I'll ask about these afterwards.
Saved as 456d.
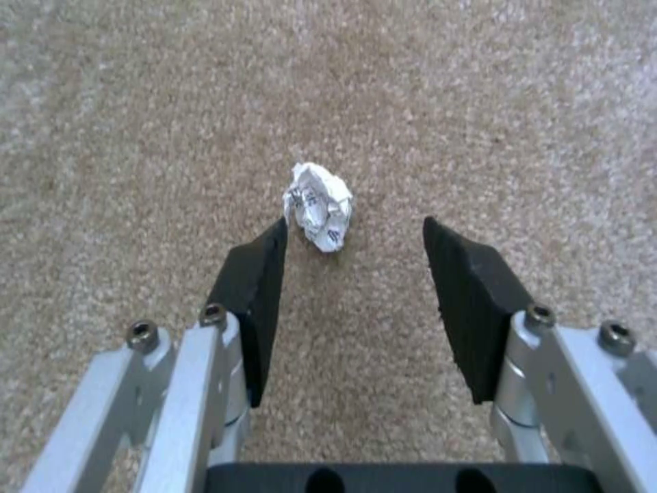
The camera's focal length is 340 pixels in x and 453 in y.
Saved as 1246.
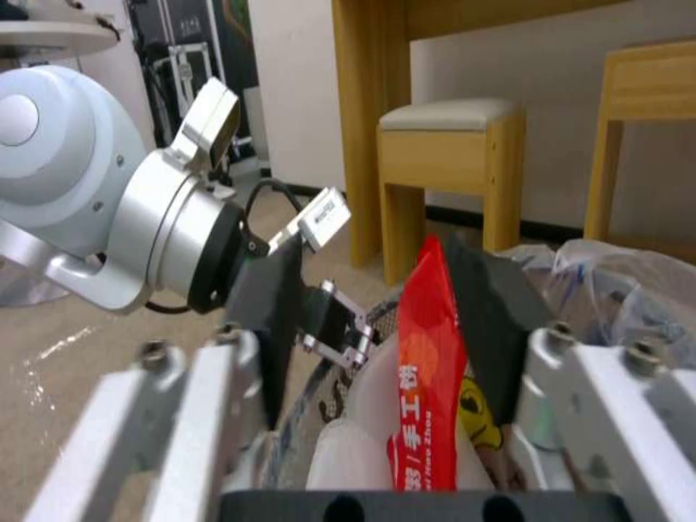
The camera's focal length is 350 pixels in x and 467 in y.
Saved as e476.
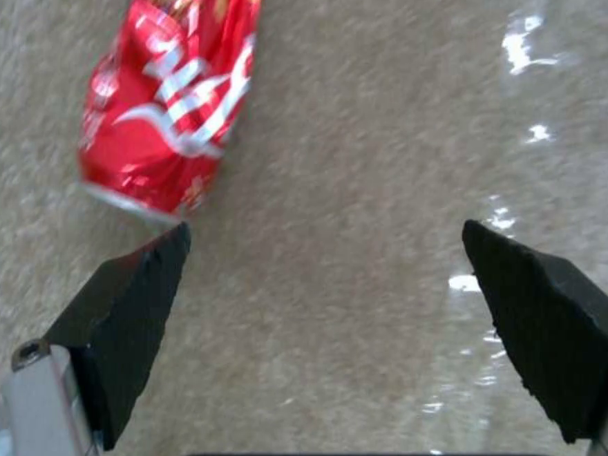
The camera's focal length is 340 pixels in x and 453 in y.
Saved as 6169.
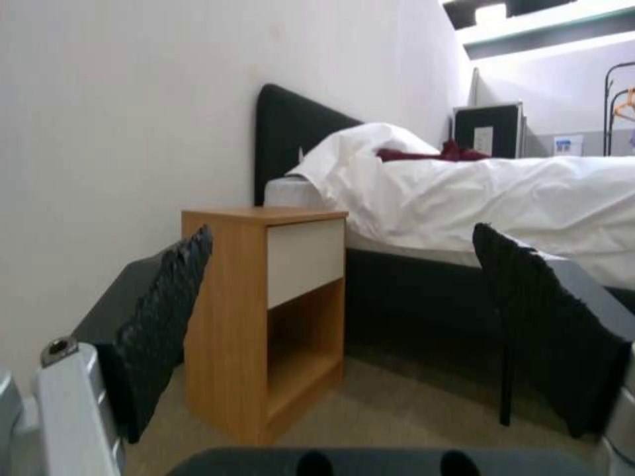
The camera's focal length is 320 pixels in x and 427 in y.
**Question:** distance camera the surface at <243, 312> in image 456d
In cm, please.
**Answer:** I'd estimate 8.3 cm.

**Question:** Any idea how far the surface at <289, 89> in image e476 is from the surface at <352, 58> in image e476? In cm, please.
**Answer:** Just about 3.8 cm.

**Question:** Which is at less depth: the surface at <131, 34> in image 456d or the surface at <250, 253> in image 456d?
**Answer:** That's the surface at <250, 253> in image 456d.

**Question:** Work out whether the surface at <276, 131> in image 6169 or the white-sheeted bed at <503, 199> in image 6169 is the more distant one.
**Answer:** The surface at <276, 131> in image 6169, it's more distant.

